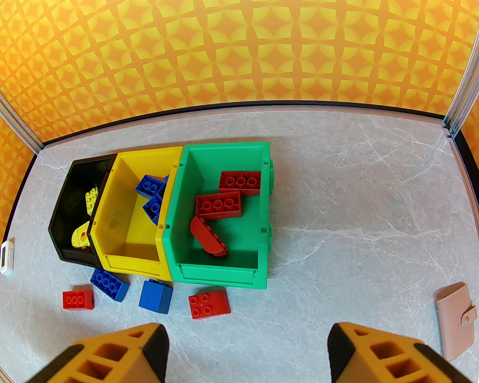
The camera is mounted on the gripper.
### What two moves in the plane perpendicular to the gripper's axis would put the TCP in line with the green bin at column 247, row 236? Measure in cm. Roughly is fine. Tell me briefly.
You'd move 1 cm to the right and 11 cm down.

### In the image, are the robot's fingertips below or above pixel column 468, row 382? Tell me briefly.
The robot's fingertips appear above pixel column 468, row 382 in the image.

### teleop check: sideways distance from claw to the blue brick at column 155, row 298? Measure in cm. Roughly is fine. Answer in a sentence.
The left/right gap between the gripper fingers and the blue brick at column 155, row 298 measures 11 cm to the left.

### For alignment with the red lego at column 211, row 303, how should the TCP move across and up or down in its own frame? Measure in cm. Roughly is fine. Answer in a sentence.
It's 4 cm to the left and 16 cm down in the gripper's frame.

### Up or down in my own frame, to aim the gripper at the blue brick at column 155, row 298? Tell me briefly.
You'd move down.

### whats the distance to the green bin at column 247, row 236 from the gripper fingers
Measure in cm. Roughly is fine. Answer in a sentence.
The gap between the jaw tips and the green bin at column 247, row 236 is about 26 cm.

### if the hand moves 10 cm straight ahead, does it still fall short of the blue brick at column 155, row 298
Yes

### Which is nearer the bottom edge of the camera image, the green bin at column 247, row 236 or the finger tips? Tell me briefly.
The finger tips are closer to the bottom edge than the green bin at column 247, row 236.

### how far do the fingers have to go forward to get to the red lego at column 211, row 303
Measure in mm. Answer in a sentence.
The approach depth from the fingertips to the red lego at column 211, row 303 is about 150 mm.

